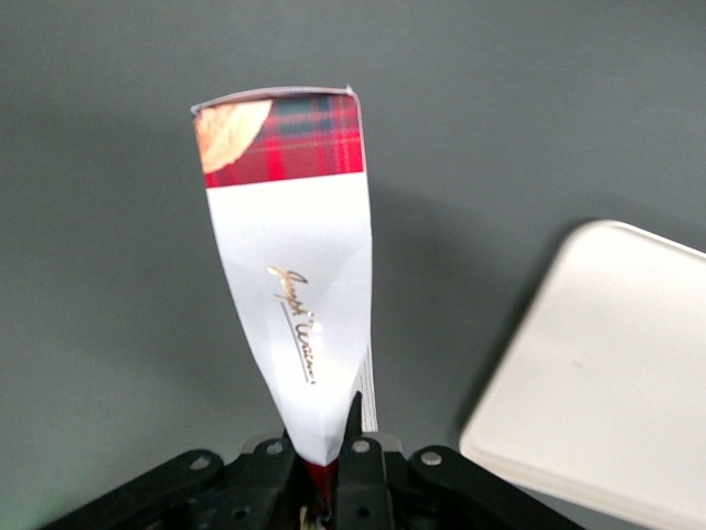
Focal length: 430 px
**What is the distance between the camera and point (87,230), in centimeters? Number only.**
35.2

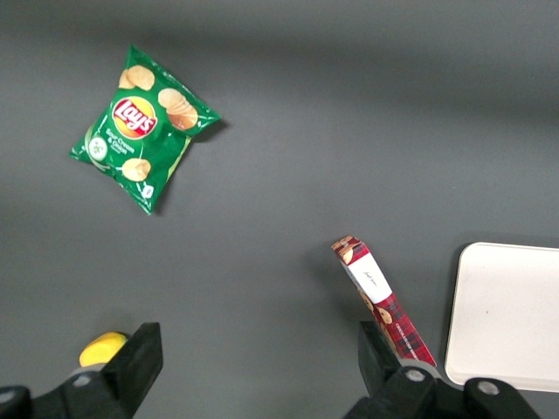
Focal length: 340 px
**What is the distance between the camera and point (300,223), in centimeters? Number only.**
59.9

